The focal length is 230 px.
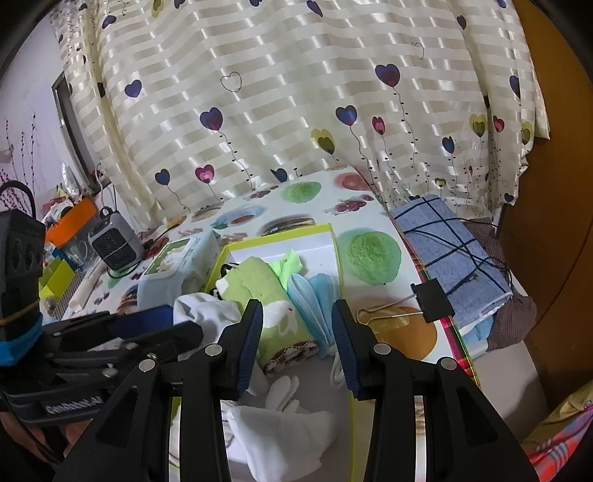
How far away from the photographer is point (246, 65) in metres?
0.38

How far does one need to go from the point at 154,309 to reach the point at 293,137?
49.1cm

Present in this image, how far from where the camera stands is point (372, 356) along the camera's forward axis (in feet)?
0.24

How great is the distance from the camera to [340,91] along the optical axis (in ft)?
1.30

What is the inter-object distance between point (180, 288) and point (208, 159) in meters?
0.41

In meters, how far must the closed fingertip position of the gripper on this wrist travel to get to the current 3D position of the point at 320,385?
0.08

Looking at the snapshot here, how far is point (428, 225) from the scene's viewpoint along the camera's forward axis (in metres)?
0.49

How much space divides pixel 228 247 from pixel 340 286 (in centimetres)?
17.5

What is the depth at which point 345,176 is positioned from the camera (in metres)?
0.46

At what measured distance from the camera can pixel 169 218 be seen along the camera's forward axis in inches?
23.84

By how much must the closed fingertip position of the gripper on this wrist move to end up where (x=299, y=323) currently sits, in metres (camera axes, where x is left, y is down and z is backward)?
(-0.003, 0.026, -0.053)

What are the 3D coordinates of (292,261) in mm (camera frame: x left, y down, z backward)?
(3, 13, -239)

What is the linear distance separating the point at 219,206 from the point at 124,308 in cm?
33.0

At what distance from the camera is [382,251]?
10.47 inches

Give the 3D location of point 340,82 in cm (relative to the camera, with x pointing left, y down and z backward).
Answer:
(-9.6, -35.2, -38.4)

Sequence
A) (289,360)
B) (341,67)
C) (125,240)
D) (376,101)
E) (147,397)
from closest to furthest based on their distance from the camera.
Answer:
(147,397) → (289,360) → (341,67) → (125,240) → (376,101)

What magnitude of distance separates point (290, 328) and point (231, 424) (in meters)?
0.09

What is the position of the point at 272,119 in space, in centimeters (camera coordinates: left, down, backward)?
(5.2, -30.2, -47.2)

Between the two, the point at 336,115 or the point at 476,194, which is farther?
the point at 476,194

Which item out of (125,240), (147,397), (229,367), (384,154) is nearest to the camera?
(147,397)

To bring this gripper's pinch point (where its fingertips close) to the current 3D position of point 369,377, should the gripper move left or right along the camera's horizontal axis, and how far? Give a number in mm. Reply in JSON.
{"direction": "right", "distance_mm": 25}

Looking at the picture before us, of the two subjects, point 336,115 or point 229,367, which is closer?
point 229,367

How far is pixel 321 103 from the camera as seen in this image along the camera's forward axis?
17.16 inches

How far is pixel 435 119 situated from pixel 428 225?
0.28 meters

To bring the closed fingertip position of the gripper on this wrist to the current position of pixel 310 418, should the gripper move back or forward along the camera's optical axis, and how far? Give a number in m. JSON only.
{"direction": "back", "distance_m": 0.019}

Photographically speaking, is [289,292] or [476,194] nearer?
[289,292]

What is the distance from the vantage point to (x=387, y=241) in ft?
0.91
